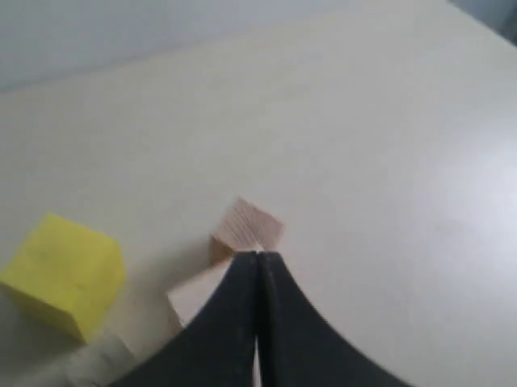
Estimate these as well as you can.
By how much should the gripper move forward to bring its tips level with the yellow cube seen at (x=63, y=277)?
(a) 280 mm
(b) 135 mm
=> b
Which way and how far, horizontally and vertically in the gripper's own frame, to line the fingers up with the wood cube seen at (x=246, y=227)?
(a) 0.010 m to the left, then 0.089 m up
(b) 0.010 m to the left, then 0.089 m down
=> b
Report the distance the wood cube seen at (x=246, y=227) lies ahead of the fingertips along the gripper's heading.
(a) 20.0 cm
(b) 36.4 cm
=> a
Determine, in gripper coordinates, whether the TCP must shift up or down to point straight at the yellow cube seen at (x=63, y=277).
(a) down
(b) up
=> a
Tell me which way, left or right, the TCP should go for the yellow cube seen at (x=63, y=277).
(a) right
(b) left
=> b
